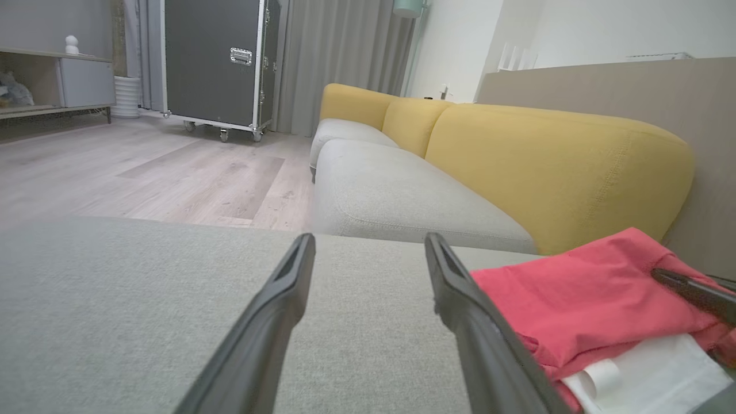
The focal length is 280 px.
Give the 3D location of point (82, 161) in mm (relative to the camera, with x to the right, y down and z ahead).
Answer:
(-1511, -306, 1420)

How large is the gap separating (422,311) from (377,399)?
0.11m

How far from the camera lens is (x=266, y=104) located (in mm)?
2697

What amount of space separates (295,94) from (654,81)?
3.24 metres

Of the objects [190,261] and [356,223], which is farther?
[356,223]

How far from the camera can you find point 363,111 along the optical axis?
2.71 m

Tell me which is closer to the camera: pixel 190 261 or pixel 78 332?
pixel 78 332

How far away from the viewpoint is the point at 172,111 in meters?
2.20

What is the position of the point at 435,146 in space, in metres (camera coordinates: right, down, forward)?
(0.381, -0.412, 1.581)

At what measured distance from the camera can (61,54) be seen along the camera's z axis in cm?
165.7

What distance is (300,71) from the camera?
3251 mm

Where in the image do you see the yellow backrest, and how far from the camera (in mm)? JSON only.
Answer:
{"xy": [546, 167], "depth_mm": 801}

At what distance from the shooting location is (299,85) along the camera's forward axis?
3.31 metres

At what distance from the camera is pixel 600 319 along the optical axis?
0.23 metres

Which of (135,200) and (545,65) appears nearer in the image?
(135,200)

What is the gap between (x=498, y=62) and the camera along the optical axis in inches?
68.89

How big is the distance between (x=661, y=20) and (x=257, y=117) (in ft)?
8.20

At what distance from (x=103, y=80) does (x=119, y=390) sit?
288.0 centimetres
